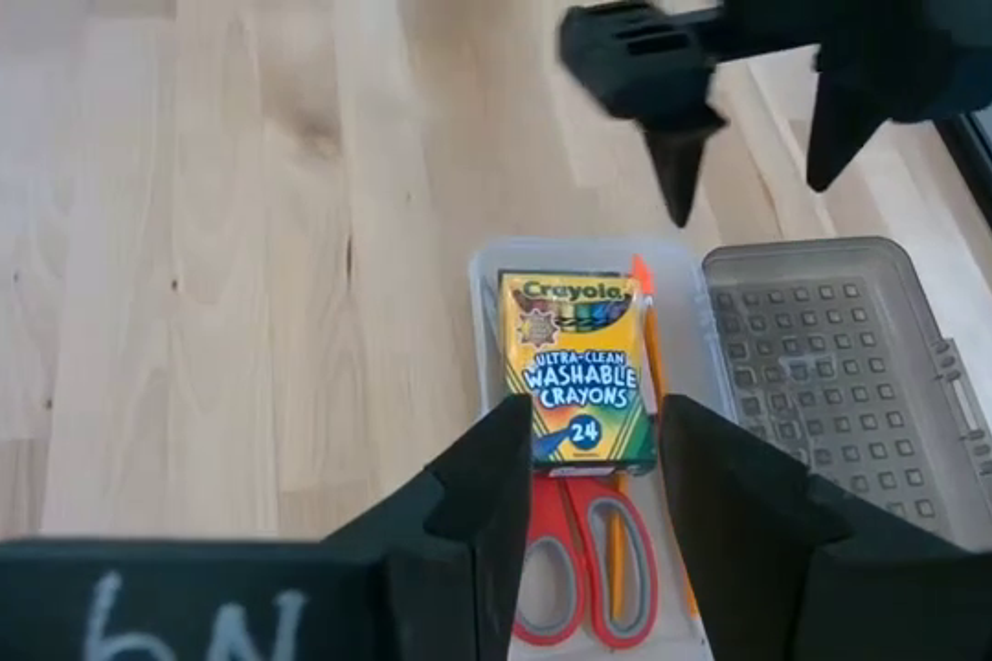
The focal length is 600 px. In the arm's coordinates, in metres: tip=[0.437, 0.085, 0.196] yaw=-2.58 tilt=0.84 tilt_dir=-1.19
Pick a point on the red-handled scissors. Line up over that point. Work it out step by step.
Red-handled scissors: at (574, 498)
Where the gripper would land: (480, 551)
Error right in the image ~ 0.042 m
Error up in the image ~ 0.024 m
Image right, in the arm's axes = (cos(yaw), sin(yaw)) = (cos(-2.58), sin(-2.58)) = (-0.846, -0.533)
Image up, in the arm's axes = (-sin(yaw), cos(yaw)) = (0.533, -0.846)
Move = error right * image right + error up * image up = 0.042 * (-0.846, -0.533) + 0.024 * (0.533, -0.846) = (-0.023, -0.043) m
New position = tip + move = (0.437, 0.085) + (-0.023, -0.043) = (0.414, 0.042) m
Distance to move = sqrt((-0.023)**2 + (-0.043)**2) = 0.049 m
Lined up before moving (within 0.02 m)? 0.049 >= 0.02, so no
